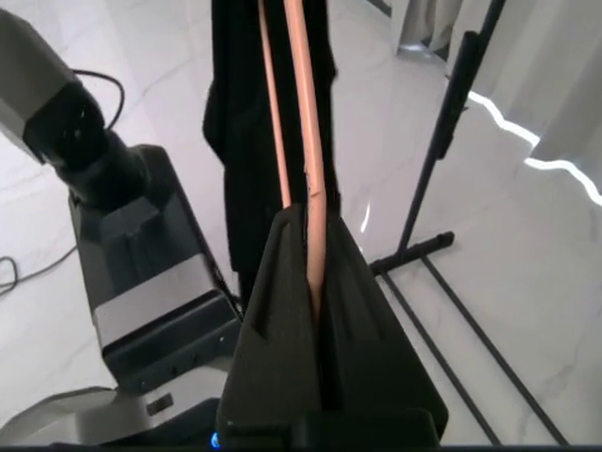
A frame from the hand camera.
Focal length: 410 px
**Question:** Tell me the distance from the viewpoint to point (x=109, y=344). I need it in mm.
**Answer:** roughly 413 millimeters

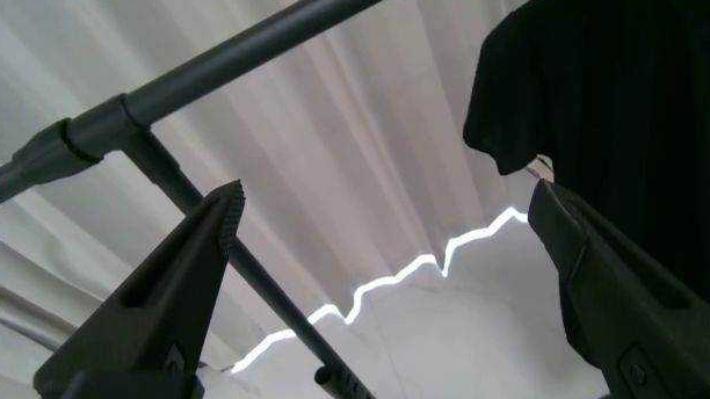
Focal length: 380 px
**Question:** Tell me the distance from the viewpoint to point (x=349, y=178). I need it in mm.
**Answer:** roughly 1241 millimeters

